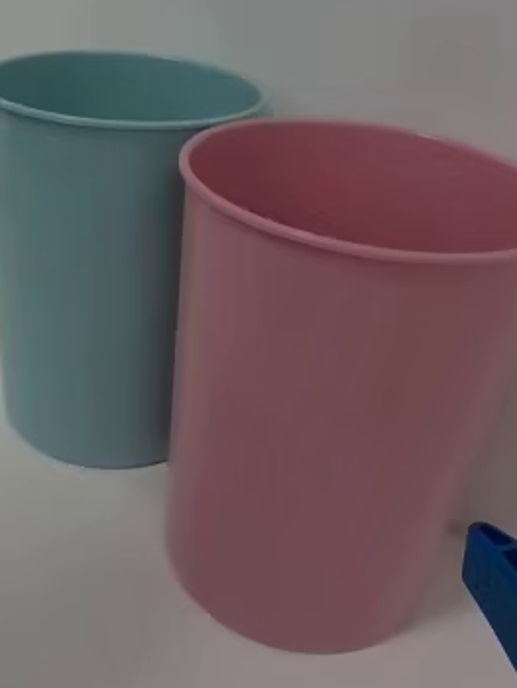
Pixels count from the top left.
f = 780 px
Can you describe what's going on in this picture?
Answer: Two open-topped, round containers stand on a plain pale surface, a pink one in front and a bluish-teal one behind it to the left. A dark blue piece, probably part of the gripper, pokes in at the lower right. The lighting is rather dim.
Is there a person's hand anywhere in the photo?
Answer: No, none is visible.
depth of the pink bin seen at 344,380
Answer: 30.6 cm or so.
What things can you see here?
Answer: A pink container, a bluish-teal container, a dark blue gripper-like piece and a pale surface.
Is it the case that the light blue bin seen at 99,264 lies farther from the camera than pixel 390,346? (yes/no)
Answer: Yes
